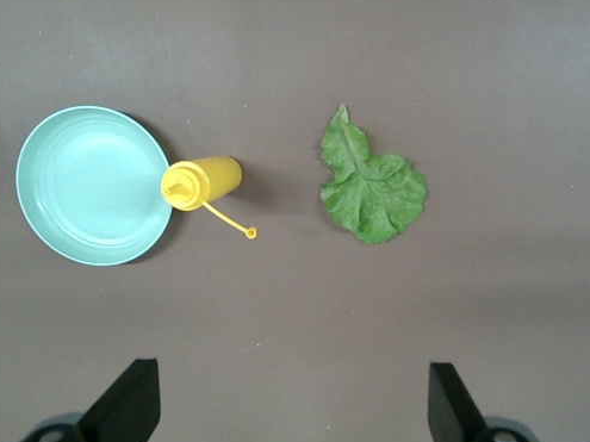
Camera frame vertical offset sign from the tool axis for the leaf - up
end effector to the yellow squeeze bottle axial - 27 cm
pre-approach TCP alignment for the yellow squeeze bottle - left by 11 cm and up by 5 cm
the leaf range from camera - 57 cm
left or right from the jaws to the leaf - right
